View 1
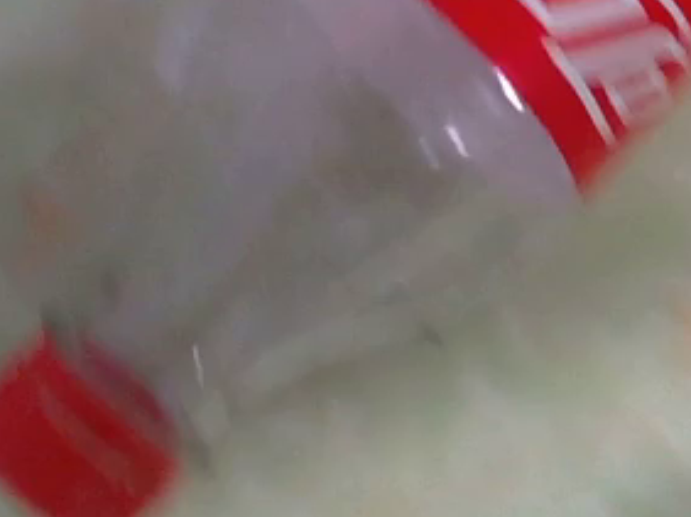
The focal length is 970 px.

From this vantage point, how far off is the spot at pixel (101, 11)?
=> ~18.4 centimeters
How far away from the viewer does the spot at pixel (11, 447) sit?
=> ~13.4 centimeters
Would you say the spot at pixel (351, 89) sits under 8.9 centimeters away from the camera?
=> No
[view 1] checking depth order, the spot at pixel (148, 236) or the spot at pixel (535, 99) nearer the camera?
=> The spot at pixel (535, 99)
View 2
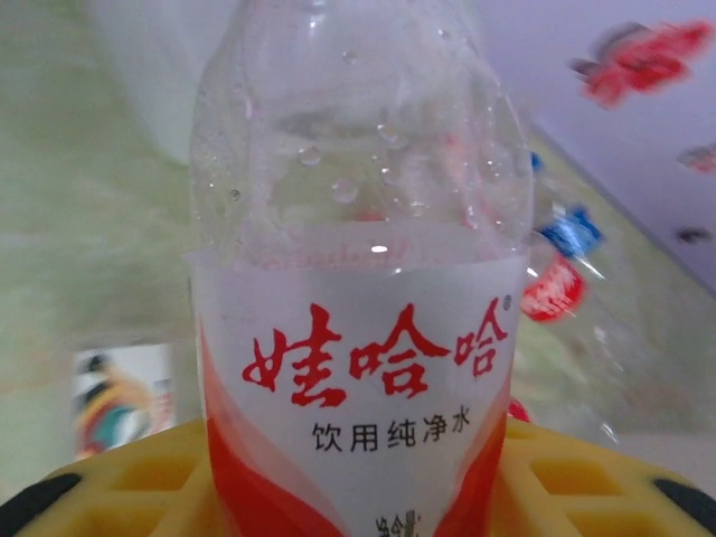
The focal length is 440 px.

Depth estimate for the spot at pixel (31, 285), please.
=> ~25.0 centimeters
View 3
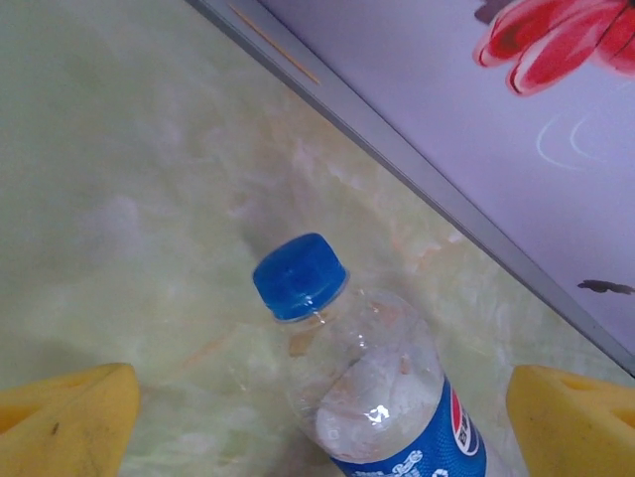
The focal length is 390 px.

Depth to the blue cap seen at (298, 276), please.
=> ~12.7 centimeters
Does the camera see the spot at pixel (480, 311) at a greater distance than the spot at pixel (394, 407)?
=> Yes
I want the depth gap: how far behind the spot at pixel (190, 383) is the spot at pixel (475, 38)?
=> ~2.6 centimeters
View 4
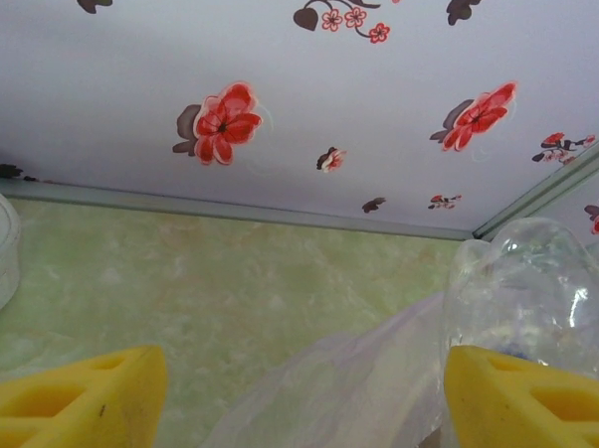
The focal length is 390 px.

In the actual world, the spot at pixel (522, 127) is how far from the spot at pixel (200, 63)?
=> ~45.6 centimeters
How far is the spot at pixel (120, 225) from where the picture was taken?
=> ~43.2 centimeters
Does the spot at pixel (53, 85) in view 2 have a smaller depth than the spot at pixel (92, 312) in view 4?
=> Yes
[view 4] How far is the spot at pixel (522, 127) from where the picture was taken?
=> ~55.5 centimeters
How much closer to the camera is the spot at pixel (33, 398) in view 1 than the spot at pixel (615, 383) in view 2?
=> 36.3 centimeters
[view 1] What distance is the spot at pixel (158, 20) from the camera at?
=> ~18.3 centimeters
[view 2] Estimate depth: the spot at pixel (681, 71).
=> ~43.4 centimeters
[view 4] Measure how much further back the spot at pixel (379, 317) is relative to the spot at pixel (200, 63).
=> ~16.6 centimeters
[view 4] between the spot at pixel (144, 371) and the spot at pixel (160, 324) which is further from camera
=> The spot at pixel (160, 324)
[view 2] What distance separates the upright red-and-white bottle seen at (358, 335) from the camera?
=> ~5.3 centimeters
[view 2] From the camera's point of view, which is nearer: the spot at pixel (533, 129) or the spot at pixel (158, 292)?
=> The spot at pixel (158, 292)
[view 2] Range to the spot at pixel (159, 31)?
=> ~22.5 centimeters
